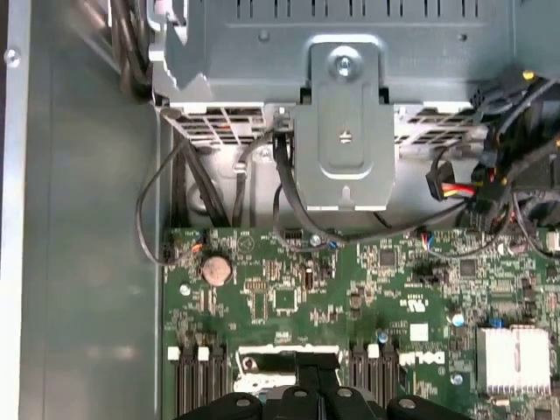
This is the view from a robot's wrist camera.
The spot at pixel (119, 47) has a depth from the camera of 16.2 cm.
The camera is separated from the drive cage at (343, 131) by 17.0 cm.
In this image, the depth of the heat sink at (512, 359) is roughly 23.5 cm.
The distance from the camera to the coin battery at (216, 269) is 24.4 cm.
Depth-wise, of the spot at pixel (526, 74) and the spot at pixel (150, 245), the nearer is the spot at pixel (526, 74).
Between the spot at pixel (167, 206) and the spot at pixel (115, 401), the one that lies farther from the camera is the spot at pixel (167, 206).
